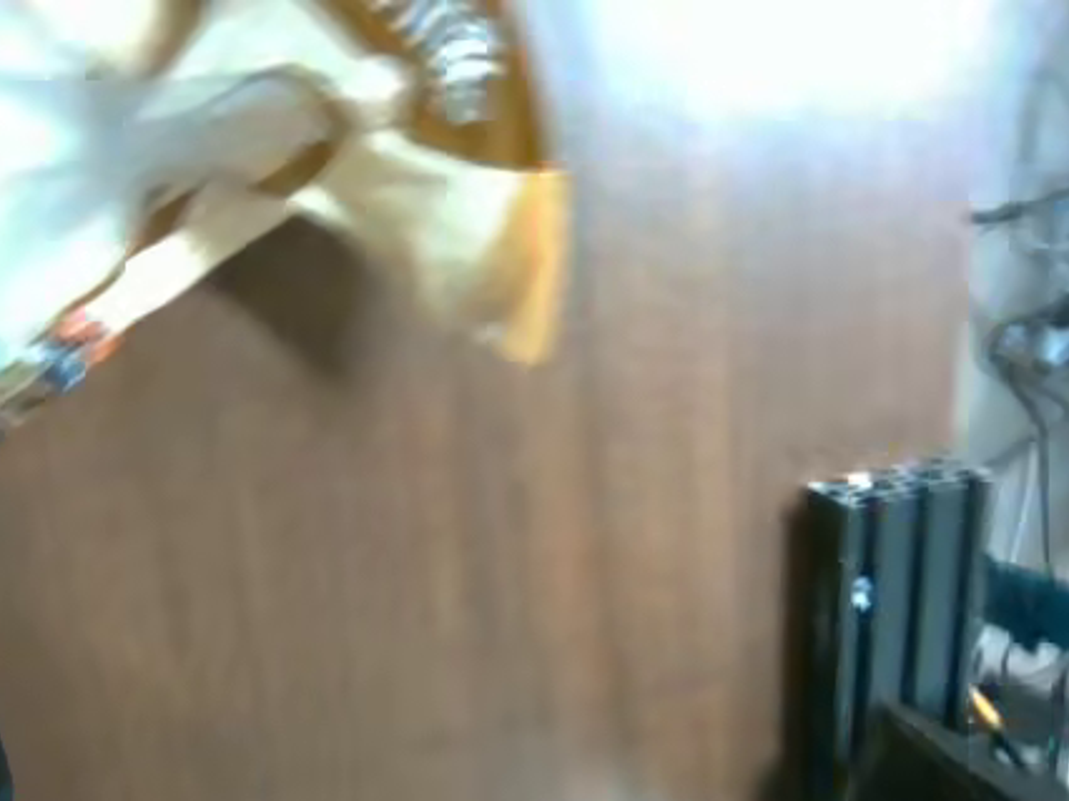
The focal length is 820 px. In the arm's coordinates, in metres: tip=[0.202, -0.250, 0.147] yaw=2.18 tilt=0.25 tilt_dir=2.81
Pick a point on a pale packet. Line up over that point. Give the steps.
Pale packet: pixel (146, 204)
Going straight down, the gripper lands at: (336, 420)
Gap right in the picture ≈ -0.044 m
Gap up in the picture ≈ 0.061 m
Picture right, in the arm's axes = (cos(yaw), sin(yaw)) = (cos(2.18), sin(2.18)) = (-0.572, 0.820)
Picture up, in the arm's axes = (-sin(yaw), cos(yaw)) = (-0.820, -0.572)
Move = gap right · picture right + gap up · picture up = -0.044 · (-0.572, 0.820) + 0.061 · (-0.820, -0.572) = (-0.025, -0.071) m
New position = tip + move = (0.202, -0.250) + (-0.025, -0.071) = (0.177, -0.321) m
Distance to move = √((-0.025)² + (-0.071)²) = 0.075 m
Lined up already (within 0.02 m)? 0.075 ≥ 0.02, so no
